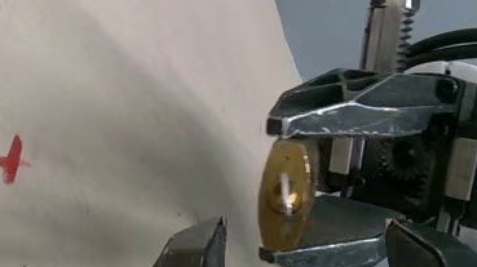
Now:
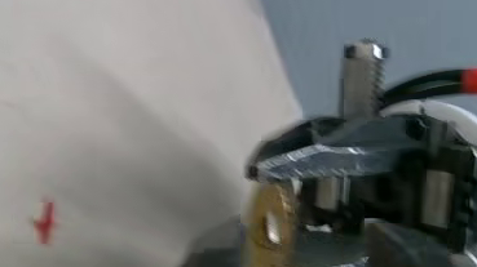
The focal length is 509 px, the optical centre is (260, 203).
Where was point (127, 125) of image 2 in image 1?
[110, 66]
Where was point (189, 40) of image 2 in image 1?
out of view
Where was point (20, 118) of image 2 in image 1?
out of view
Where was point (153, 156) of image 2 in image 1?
[138, 102]
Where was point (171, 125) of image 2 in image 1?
[159, 71]
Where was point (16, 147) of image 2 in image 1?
out of view
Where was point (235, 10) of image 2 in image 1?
out of view
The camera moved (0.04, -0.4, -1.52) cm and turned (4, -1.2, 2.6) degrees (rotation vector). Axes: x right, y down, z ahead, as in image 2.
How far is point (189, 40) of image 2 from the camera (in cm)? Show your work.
In image 1: out of view, so can't triangulate
Depth by eye ≈ 32.9 cm
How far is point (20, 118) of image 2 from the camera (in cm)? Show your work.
In image 1: out of view, so can't triangulate
Depth by eye ≈ 15.3 cm
